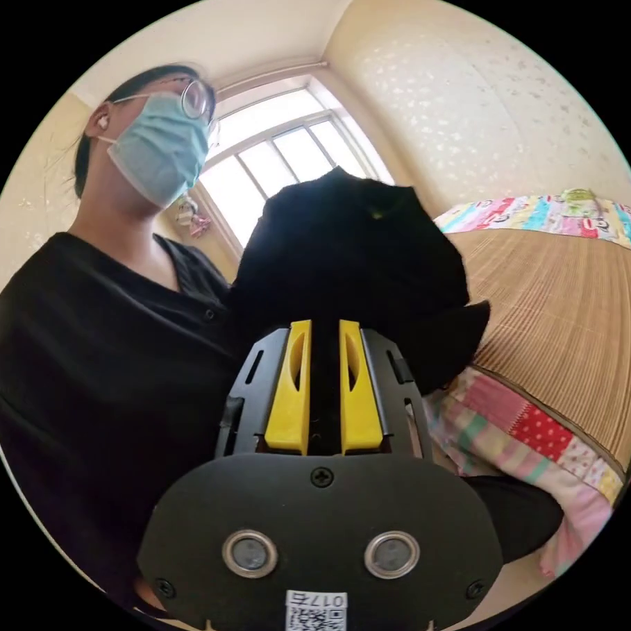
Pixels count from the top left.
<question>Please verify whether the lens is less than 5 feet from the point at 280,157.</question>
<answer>Nope.</answer>
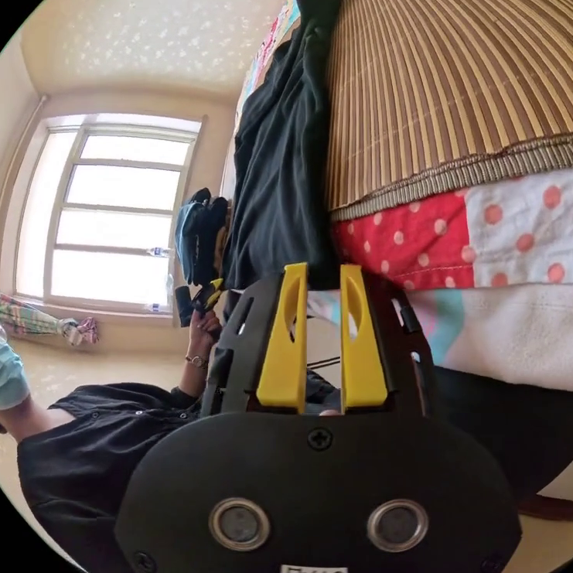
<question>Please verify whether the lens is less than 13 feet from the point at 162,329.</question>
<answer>Yep.</answer>
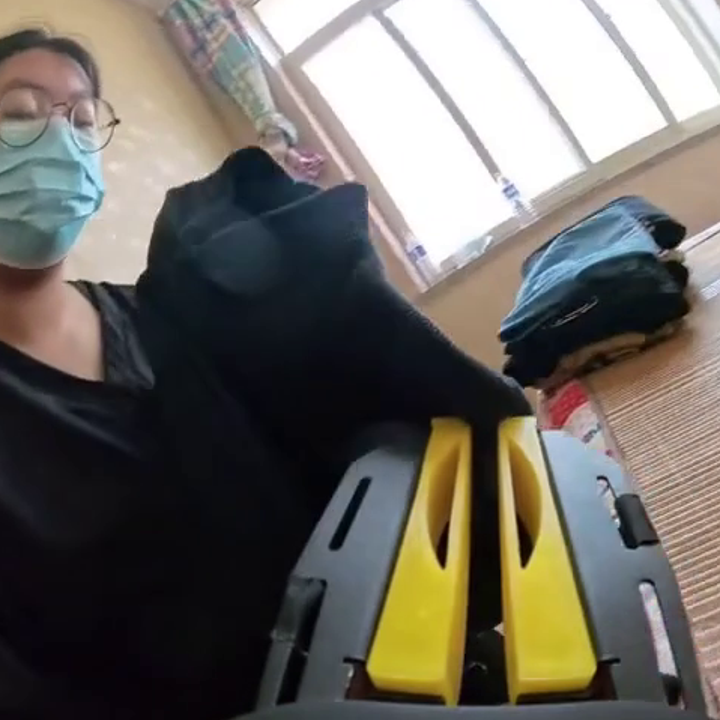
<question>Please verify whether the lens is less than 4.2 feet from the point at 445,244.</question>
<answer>Nope.</answer>
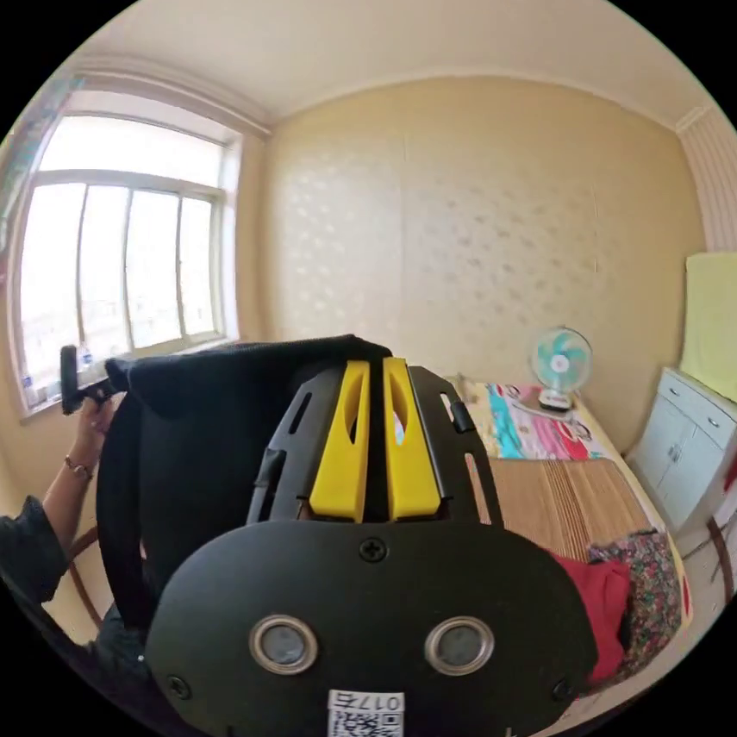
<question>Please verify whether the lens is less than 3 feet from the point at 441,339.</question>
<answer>Nope.</answer>
